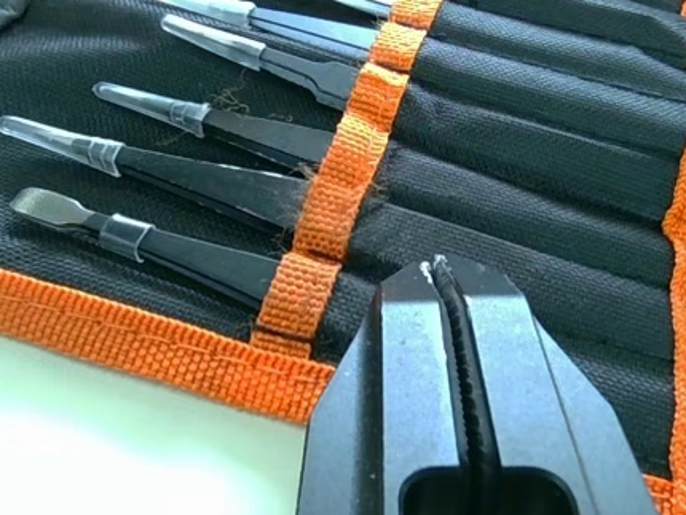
Need depth of the slim black pointed tweezers at (168, 161) from the camera. Report lengths in inches. Round it.
approximately 5 in
Out of pixel (303, 77) and pixel (203, 447), which is closer in?
pixel (203, 447)
Is pixel (256, 260) or is pixel (40, 39) the farther one from the camera?
pixel (40, 39)
i need the depth for pixel (225, 373)
Report lengths in inches. Round it.
approximately 4 in
When you look at this photo, can you tell me which of the two, pixel (346, 3) or pixel (372, 255), is positioned farther away from the camera that took it?
pixel (346, 3)
How far from the slim black pointed tweezers at (168, 161) is pixel (40, 39)? Report lengths in inches. Round it.
approximately 2 in
